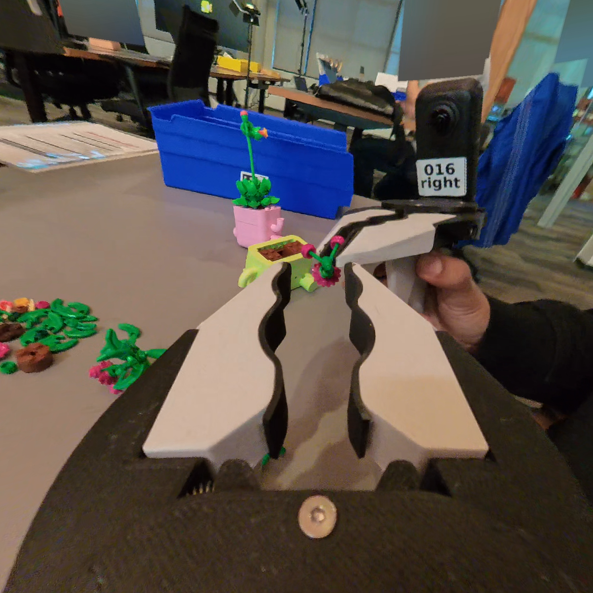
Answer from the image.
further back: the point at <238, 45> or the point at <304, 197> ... The point at <238, 45>.
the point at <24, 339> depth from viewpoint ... 22.8cm.
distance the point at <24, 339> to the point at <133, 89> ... 221.0cm.
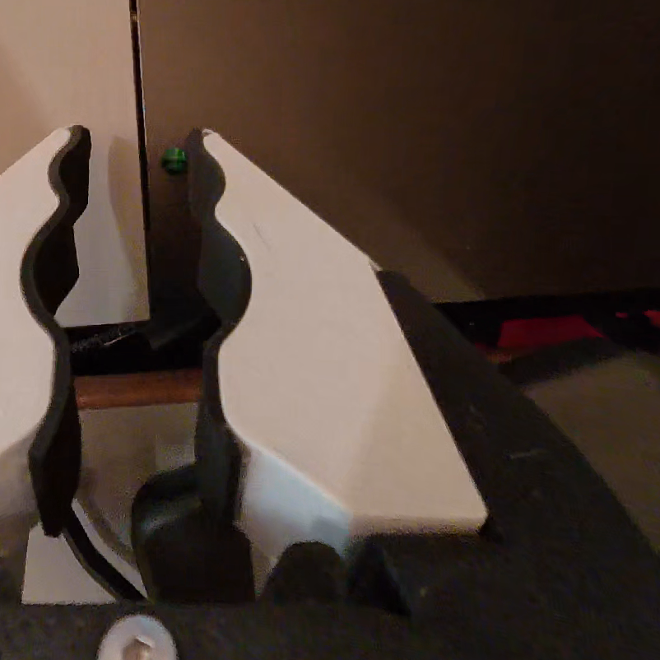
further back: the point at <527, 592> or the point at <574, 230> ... The point at <574, 230>.
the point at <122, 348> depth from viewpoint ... 17.1cm.
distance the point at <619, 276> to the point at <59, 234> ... 15.2cm.
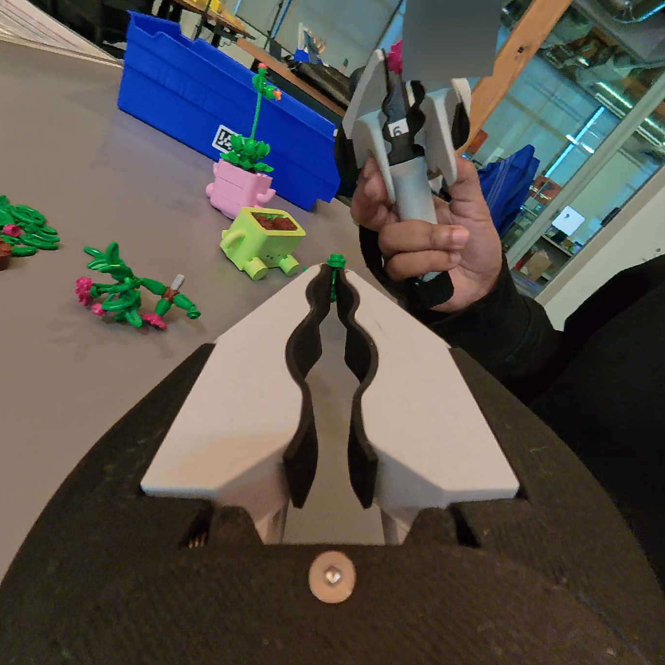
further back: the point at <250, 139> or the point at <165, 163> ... The point at <165, 163>.
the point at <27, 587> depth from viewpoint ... 5.5cm.
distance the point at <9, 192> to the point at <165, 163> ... 19.2cm.
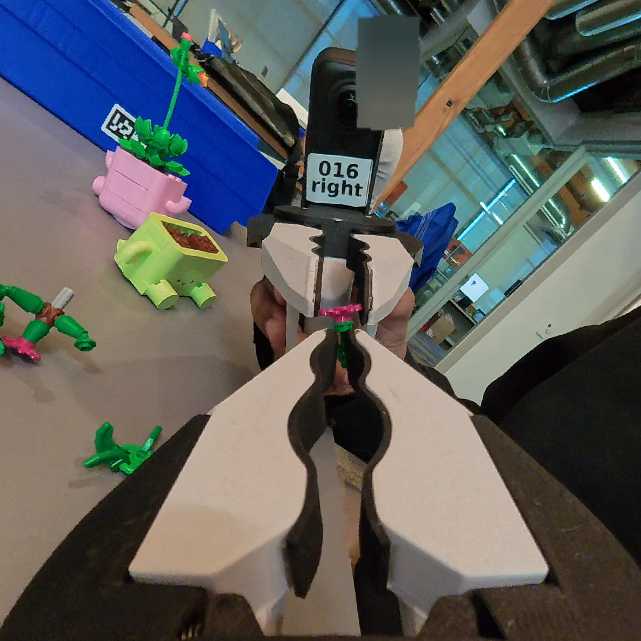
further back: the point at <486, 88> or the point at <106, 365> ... The point at <486, 88>.
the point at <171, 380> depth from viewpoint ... 24.6cm.
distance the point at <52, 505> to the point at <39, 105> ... 43.7cm.
